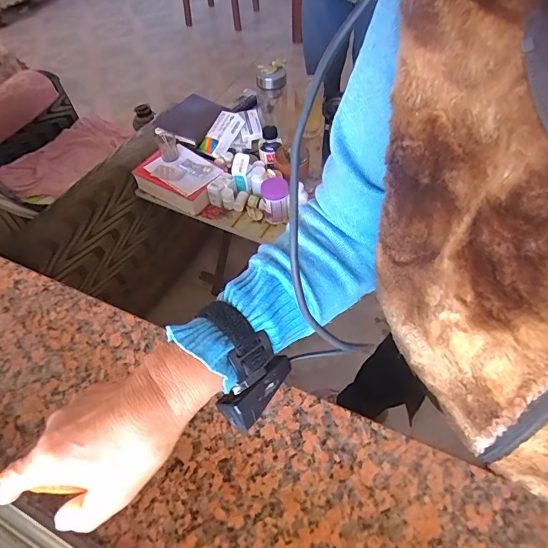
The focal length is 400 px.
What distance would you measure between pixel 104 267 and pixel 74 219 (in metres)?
0.162

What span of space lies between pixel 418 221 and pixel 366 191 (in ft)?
0.166

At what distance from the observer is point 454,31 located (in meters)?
0.183

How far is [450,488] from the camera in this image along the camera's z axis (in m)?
0.374

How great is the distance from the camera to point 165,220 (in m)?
1.306

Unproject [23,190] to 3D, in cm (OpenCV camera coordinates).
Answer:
(-81.6, -27.3, 131.1)

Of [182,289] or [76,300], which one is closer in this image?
[76,300]

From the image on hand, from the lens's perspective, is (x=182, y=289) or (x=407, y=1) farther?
(x=182, y=289)

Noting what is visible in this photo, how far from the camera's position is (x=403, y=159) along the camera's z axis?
22.0 centimetres

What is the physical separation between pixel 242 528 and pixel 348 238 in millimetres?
276

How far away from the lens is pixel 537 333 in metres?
0.201

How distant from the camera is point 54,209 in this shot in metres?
1.004

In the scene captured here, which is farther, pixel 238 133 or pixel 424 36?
pixel 238 133

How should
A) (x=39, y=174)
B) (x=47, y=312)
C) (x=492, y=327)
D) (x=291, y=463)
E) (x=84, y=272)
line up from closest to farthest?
(x=492, y=327) → (x=291, y=463) → (x=47, y=312) → (x=84, y=272) → (x=39, y=174)

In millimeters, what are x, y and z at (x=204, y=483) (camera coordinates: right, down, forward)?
(-67, 202, 388)

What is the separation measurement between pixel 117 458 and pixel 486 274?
254mm

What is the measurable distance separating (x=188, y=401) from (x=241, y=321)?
0.067 metres

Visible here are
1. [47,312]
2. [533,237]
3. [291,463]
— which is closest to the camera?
[533,237]

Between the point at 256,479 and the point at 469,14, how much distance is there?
39.0cm

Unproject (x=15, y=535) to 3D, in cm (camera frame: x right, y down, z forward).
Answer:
(-22.7, 23.0, 35.3)

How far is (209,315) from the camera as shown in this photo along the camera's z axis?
0.313 meters

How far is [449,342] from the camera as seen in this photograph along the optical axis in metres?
0.266

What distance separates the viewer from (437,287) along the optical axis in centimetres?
25.4
